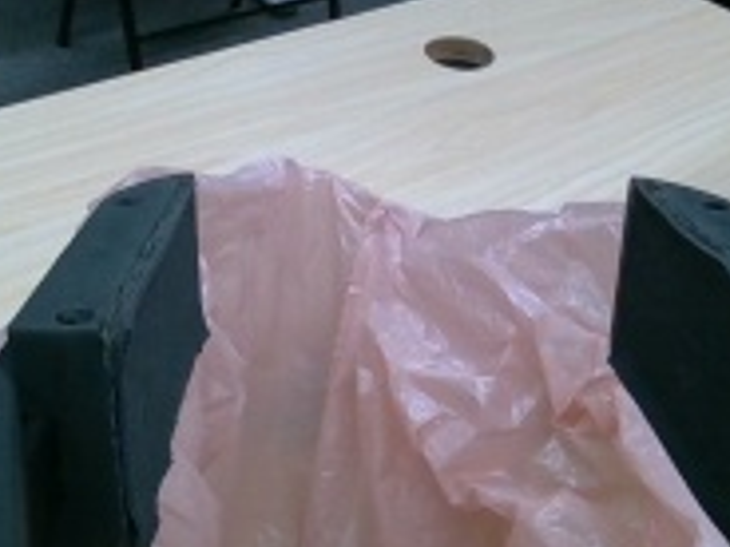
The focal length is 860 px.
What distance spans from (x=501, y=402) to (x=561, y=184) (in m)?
0.29

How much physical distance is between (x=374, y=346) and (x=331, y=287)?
1.49 inches

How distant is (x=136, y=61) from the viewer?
4.873 feet

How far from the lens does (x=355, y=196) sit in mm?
286

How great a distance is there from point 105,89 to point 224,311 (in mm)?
318

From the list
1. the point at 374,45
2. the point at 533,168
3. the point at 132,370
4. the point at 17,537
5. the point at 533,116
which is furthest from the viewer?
the point at 374,45

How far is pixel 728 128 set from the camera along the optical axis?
1.828 feet

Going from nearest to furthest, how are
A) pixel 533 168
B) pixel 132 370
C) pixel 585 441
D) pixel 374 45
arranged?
pixel 132 370 < pixel 585 441 < pixel 533 168 < pixel 374 45

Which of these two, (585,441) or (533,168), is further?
(533,168)

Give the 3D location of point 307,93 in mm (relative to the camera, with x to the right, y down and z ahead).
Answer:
(-38, -117, 550)

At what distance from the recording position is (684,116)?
0.56 metres

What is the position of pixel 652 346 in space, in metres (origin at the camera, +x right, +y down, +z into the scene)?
(0.033, 0.008, 0.102)

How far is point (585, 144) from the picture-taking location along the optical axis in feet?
1.74

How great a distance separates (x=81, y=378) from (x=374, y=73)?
0.52 meters

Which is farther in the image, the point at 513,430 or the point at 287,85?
the point at 287,85

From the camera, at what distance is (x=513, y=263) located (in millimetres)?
242

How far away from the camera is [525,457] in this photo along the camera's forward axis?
0.750 feet

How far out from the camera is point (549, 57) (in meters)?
0.61

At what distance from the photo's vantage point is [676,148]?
53.6 centimetres

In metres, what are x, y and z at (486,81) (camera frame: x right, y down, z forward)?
(0.082, -0.131, 0.579)

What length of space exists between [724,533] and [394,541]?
0.17 meters

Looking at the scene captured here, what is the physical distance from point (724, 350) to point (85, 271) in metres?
0.06

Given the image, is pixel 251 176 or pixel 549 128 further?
pixel 549 128
